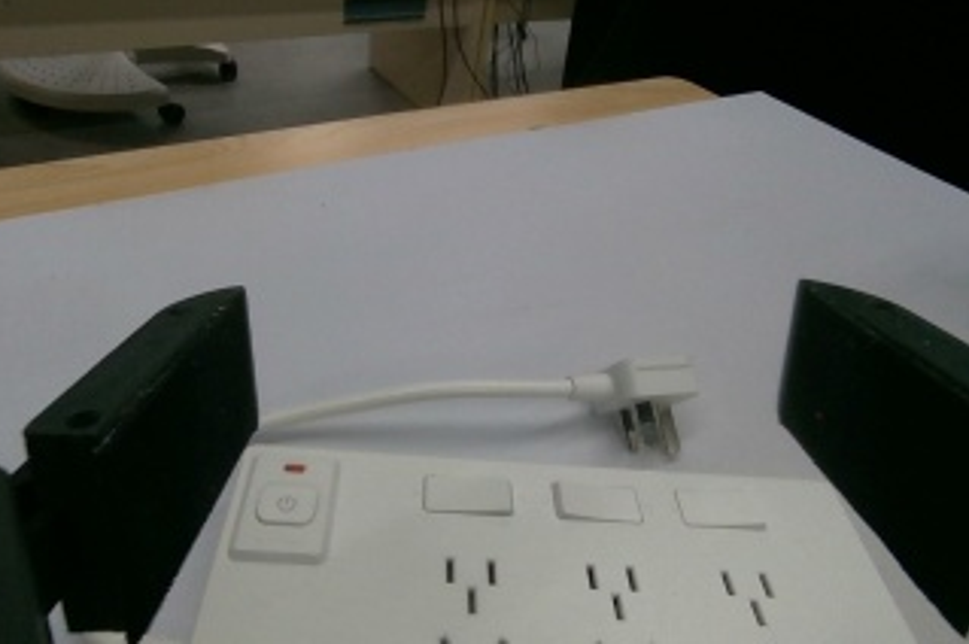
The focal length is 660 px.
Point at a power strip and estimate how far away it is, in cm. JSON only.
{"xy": [384, 548], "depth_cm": 20.2}
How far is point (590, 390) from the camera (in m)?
0.27
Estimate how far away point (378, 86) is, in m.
2.02
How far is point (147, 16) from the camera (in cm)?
128.2
